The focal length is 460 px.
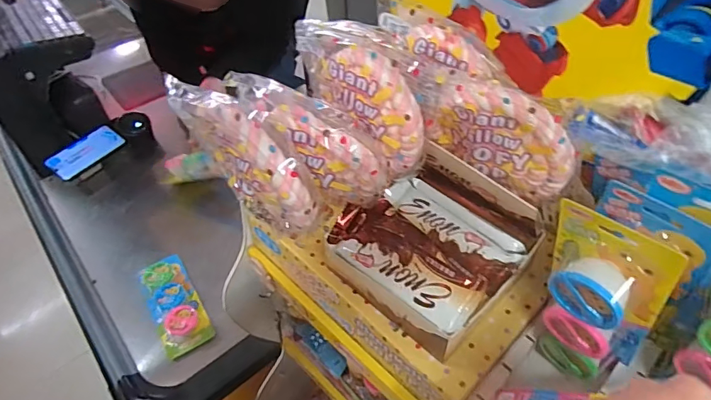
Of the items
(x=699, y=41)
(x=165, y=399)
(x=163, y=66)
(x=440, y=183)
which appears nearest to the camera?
(x=699, y=41)

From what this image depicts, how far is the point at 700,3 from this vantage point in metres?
0.29

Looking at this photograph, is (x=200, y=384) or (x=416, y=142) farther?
(x=200, y=384)

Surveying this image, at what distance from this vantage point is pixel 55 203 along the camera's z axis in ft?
3.17

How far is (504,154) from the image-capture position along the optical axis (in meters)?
0.37

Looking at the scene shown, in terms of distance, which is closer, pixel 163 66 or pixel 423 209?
pixel 423 209

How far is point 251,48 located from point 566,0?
0.95m

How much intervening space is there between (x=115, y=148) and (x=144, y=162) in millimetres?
69

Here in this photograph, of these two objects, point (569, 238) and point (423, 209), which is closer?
point (569, 238)

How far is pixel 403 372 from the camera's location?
0.40 meters

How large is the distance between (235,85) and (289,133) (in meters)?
0.07

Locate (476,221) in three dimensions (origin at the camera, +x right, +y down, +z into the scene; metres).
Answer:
(0.110, 0.020, 0.417)

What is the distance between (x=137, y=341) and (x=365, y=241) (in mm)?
569

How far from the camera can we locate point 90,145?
1.01 m

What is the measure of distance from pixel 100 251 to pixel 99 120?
31.5 cm

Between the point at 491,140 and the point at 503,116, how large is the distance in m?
0.03

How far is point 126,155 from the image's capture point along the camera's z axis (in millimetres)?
1061

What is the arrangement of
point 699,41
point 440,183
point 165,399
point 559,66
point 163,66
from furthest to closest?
point 163,66, point 165,399, point 440,183, point 559,66, point 699,41

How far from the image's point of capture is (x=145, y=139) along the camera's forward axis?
1.08m

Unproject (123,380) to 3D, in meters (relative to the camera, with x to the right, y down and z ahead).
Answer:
(-0.347, 0.271, 0.688)

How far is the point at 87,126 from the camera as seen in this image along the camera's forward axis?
1042 millimetres

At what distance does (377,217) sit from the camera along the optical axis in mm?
430

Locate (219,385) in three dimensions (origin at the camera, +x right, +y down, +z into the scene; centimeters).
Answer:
(-21.3, 29.0, 71.7)
